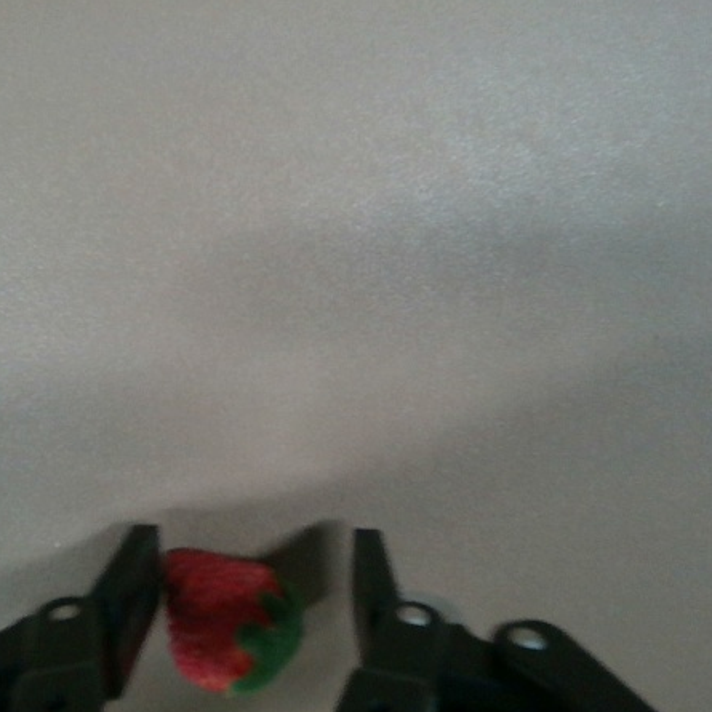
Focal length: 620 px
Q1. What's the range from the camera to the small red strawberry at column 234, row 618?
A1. 0.141 meters

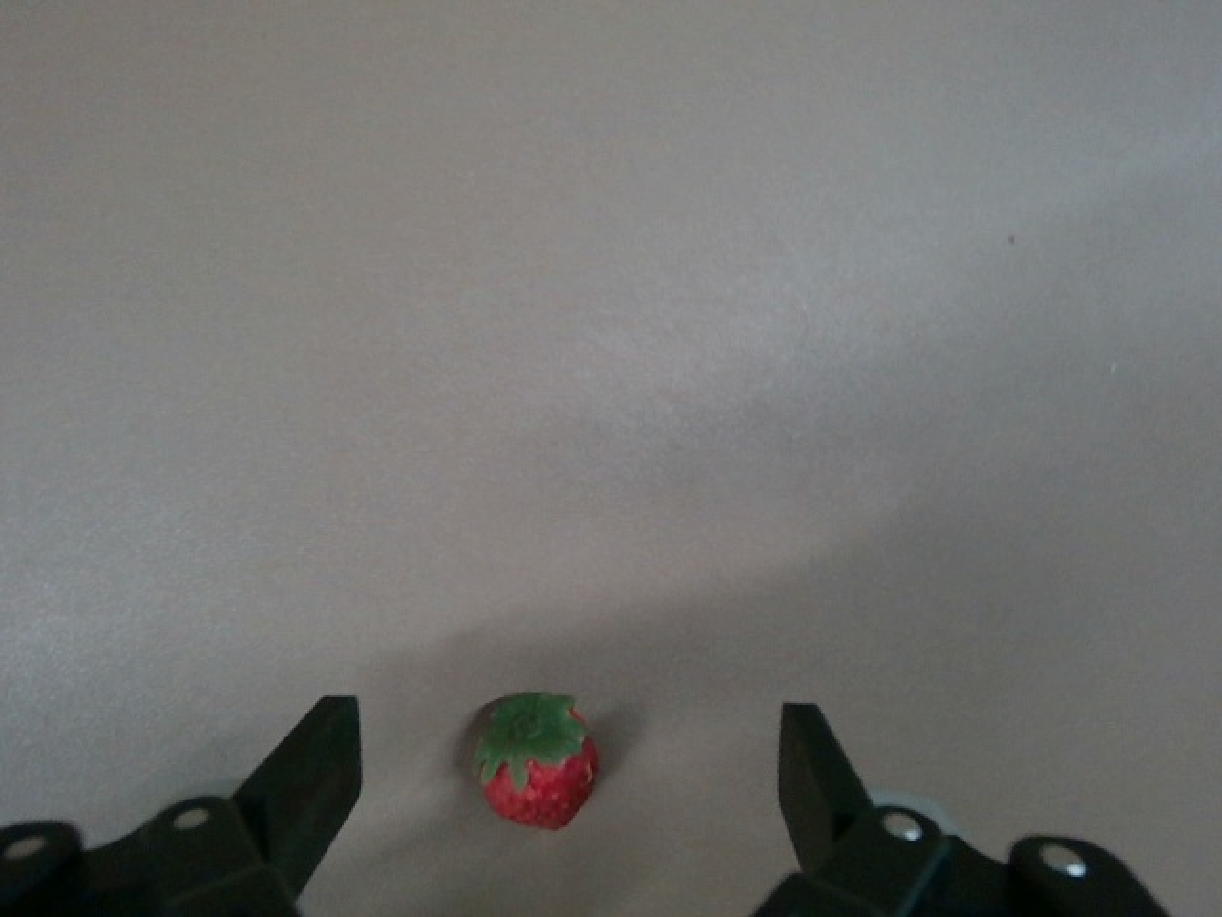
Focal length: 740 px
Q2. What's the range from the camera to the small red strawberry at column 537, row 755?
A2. 0.181 meters

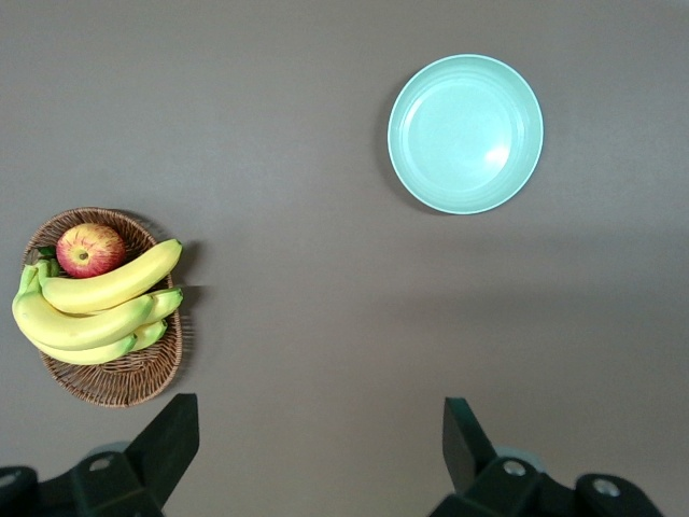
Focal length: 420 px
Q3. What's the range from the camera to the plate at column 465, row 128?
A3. 0.548 meters

